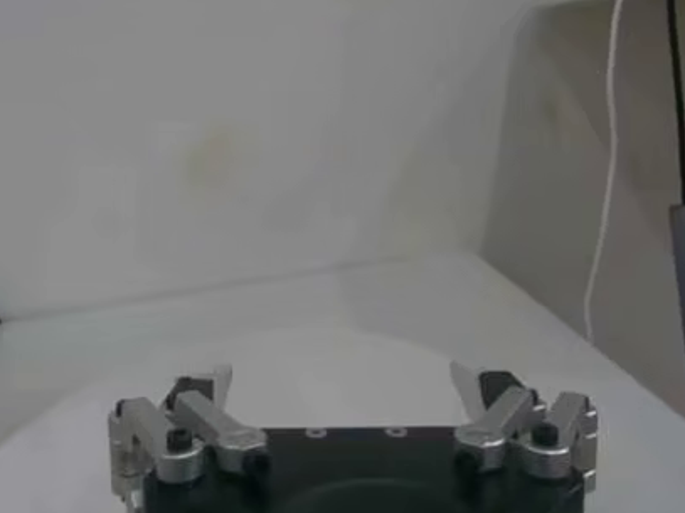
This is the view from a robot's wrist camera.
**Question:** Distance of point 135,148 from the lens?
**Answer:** Its depth is about 556mm.

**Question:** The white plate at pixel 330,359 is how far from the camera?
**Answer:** Roughly 416mm from the viewpoint.

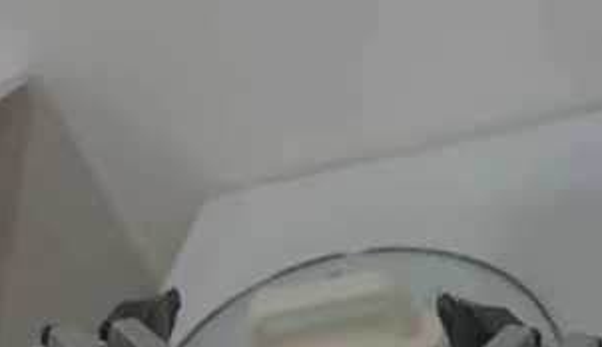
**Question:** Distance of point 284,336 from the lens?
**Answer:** Its depth is about 420mm.

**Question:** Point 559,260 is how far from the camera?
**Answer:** Roughly 498mm from the viewpoint.

